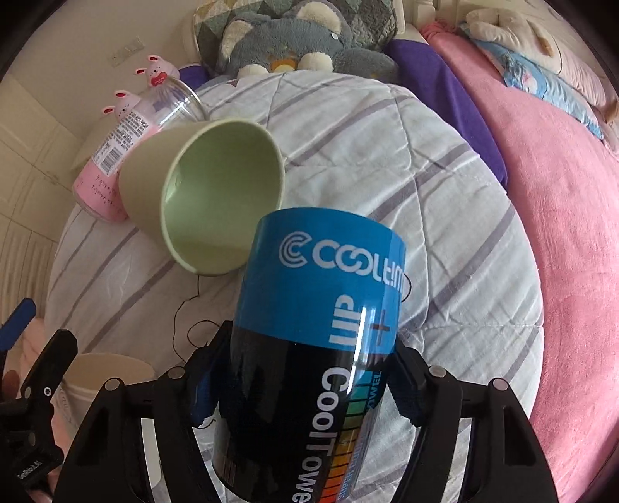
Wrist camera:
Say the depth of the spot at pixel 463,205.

The depth is 124 millimeters.

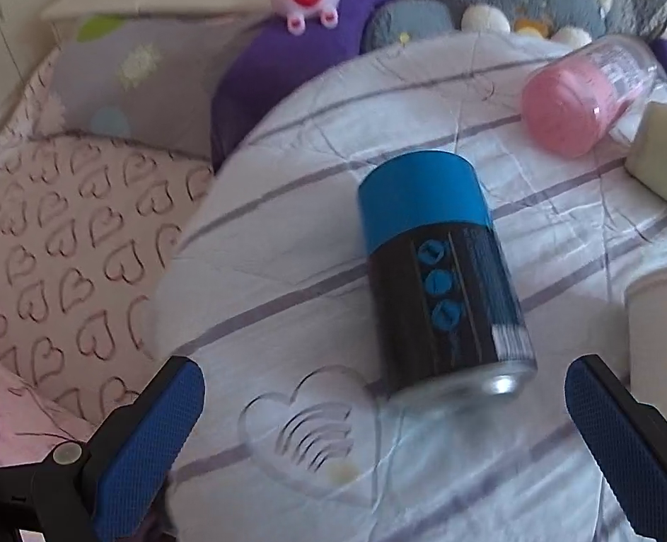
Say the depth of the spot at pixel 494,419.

The depth is 192 millimeters.

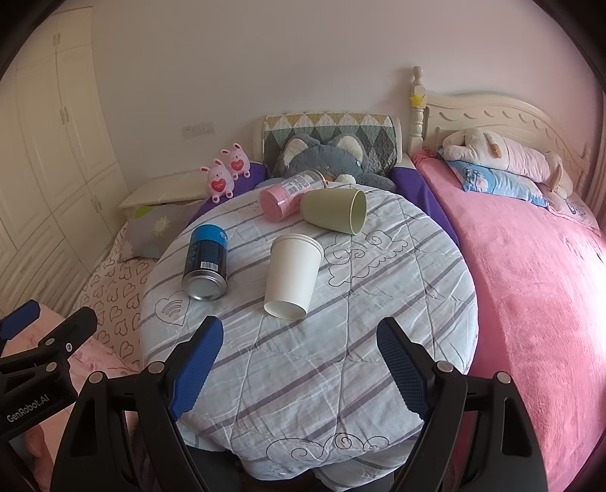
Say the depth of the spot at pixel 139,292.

The depth is 936 millimeters.

